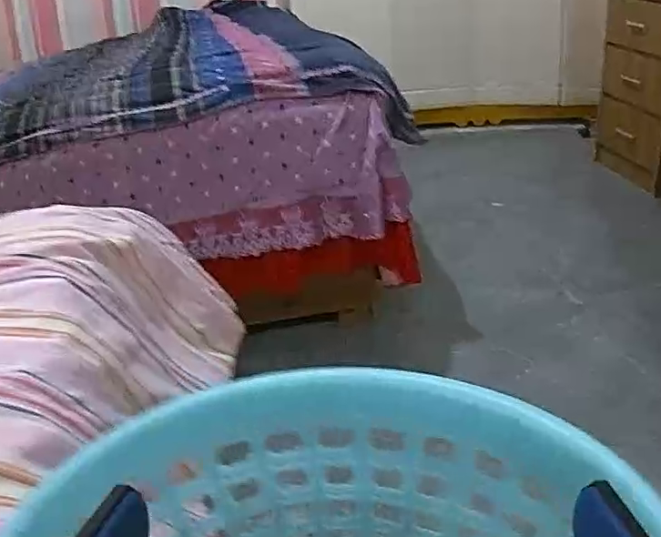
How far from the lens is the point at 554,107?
2.395 m

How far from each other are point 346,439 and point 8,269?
0.278 meters

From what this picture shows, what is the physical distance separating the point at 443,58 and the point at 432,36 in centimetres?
10.7

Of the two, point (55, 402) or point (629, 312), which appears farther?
point (629, 312)

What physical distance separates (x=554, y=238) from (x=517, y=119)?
3.911 feet

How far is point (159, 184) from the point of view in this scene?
34.39 inches

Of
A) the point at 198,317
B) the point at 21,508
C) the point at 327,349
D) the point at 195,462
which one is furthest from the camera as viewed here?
the point at 327,349

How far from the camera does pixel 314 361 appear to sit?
1.032 meters

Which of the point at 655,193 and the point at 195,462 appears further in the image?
the point at 655,193

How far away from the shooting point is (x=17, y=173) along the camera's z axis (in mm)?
818

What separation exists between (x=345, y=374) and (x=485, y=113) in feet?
7.719

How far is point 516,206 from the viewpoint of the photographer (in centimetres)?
160.3

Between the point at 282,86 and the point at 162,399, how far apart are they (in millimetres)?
615

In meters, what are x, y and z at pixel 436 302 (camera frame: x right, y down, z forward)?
(0.226, 0.072, 1.185)

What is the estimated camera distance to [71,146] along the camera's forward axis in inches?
32.54

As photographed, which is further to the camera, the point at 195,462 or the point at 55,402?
the point at 55,402

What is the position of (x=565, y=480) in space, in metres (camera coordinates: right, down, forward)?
(0.090, 0.080, 0.191)

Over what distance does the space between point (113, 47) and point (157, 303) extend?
1530 mm

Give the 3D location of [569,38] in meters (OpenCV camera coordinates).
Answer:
(1.059, -1.069, 2.233)

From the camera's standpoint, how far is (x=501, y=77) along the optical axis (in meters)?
2.305

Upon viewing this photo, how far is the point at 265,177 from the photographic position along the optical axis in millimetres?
896

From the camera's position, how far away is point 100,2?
2394 mm

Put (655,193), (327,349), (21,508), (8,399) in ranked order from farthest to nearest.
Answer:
(655,193)
(327,349)
(8,399)
(21,508)
